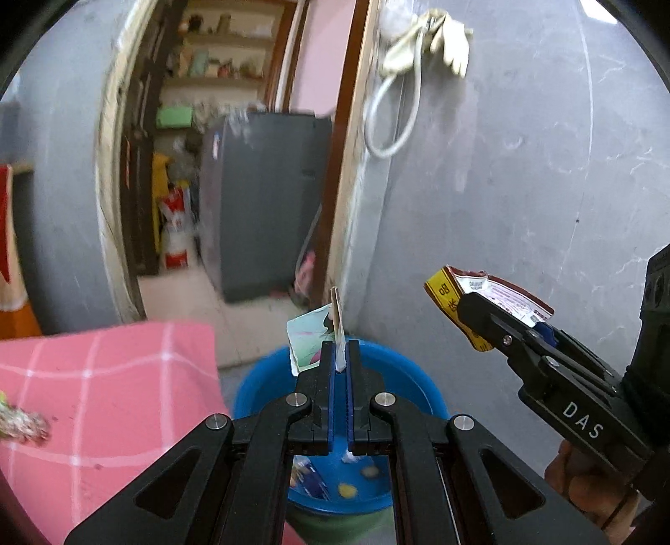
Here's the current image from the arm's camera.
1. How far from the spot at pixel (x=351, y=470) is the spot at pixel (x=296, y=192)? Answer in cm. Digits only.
104.2
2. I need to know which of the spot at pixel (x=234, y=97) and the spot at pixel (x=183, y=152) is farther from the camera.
spot at pixel (x=234, y=97)
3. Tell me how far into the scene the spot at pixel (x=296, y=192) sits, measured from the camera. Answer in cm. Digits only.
108.0
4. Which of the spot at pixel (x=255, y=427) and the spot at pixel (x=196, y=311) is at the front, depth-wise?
spot at pixel (x=255, y=427)
